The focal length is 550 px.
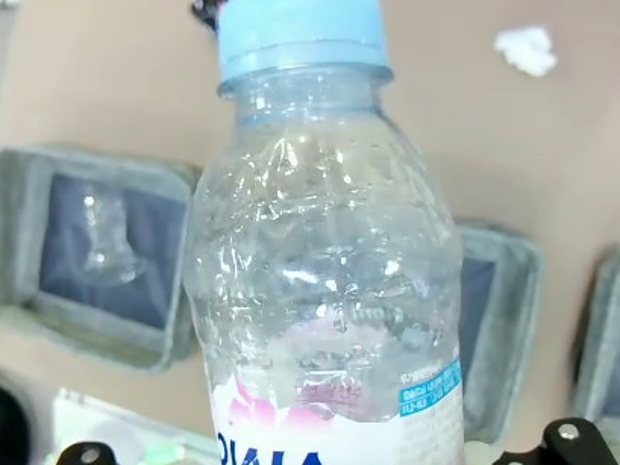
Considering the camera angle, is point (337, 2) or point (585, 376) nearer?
point (337, 2)

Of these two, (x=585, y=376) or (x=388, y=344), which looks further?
(x=585, y=376)

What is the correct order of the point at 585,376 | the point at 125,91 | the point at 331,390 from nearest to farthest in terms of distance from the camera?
the point at 331,390 → the point at 585,376 → the point at 125,91

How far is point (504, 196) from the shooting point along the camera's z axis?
558 millimetres

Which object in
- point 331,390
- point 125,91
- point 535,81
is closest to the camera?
point 331,390

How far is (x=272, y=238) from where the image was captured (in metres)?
0.088

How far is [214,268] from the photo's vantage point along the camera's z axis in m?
0.095

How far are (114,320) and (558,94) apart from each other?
584mm

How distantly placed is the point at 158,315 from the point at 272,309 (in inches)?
23.40

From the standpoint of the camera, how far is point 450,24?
0.560 m

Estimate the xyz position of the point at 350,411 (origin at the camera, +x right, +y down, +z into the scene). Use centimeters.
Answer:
(0.7, 2.9, 8.7)

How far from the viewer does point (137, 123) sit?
649mm

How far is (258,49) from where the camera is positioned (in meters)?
0.096

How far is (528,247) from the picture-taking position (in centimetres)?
48.5

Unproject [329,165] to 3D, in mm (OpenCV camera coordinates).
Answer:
(3, -11, 92)

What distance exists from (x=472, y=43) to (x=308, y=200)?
536mm

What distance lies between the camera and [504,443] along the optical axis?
56.8 cm

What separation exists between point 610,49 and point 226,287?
58.6 cm

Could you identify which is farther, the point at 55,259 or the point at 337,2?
the point at 55,259

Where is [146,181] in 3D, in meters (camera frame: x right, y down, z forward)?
(-0.194, -0.062, 0.638)

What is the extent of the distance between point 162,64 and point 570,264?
1.706ft

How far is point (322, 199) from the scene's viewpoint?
8.9 centimetres

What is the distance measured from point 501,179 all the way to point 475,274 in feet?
0.341
